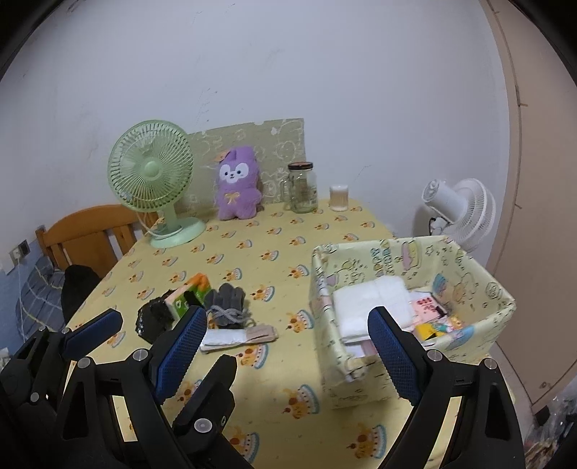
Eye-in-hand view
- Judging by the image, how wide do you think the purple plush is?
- 115 mm
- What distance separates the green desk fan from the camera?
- 386 mm
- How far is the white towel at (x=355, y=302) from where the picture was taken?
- 229 mm
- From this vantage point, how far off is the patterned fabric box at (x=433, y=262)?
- 263 mm
